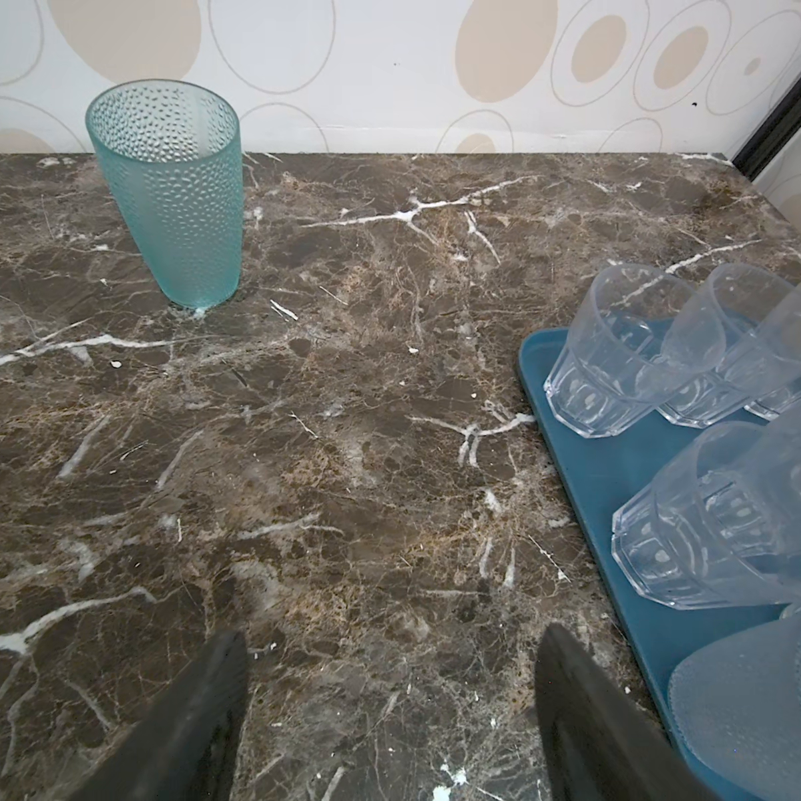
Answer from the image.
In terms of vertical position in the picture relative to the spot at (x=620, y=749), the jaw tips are further up.
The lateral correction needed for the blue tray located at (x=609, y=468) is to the right.
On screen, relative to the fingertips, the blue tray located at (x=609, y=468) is higher.
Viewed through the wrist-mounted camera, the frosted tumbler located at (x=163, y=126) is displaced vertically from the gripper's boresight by 10 cm up.
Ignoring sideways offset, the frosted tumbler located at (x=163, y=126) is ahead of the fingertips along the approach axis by 26 cm.
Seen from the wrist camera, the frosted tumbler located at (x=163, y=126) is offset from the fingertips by 14 cm to the left.
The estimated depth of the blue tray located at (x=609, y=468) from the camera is 32 cm.
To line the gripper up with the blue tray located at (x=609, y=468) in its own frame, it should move 16 cm to the right and 10 cm down.
